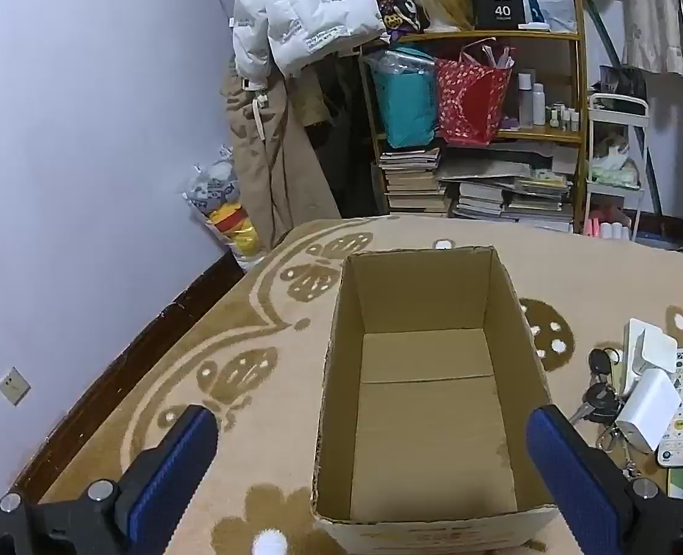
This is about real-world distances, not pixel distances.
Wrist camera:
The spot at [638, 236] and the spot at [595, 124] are 0.512 m apart.
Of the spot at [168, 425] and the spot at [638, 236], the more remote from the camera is the spot at [638, 236].
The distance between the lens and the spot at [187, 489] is 0.078 m.
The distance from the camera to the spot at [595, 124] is 0.952 m.
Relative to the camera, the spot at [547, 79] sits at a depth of 1.010 m.
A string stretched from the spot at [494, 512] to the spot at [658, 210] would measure 1.462 m.
